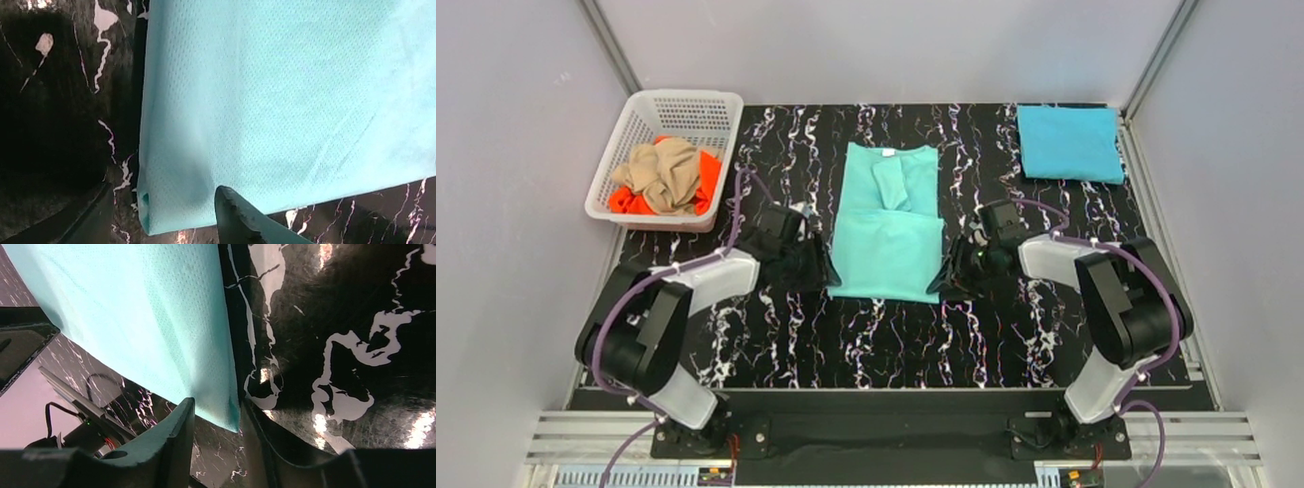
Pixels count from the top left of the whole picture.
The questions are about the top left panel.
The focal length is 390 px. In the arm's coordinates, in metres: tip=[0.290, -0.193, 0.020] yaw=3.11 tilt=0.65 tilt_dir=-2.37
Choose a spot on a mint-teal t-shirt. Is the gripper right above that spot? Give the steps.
Mint-teal t-shirt: pixel (293, 54)
Spot straight below the gripper: (161, 197)
Error right in the image ~ 0.057 m
Error up in the image ~ 0.052 m
Image right, in the arm's axes = (cos(yaw), sin(yaw)) = (cos(3.11), sin(3.11)) = (-1.000, 0.032)
Image up, in the arm's axes = (-sin(yaw), cos(yaw)) = (-0.032, -1.000)
Move = error right * image right + error up * image up = 0.057 * (-1.000, 0.032) + 0.052 * (-0.032, -1.000) = (-0.059, -0.050) m
New position = tip + move = (0.290, -0.193) + (-0.059, -0.050) = (0.231, -0.243) m
Distance to move = sqrt((-0.059)**2 + (-0.050)**2) = 0.077 m
Lined up (within 0.02 m)? 0.077 >= 0.02, so no
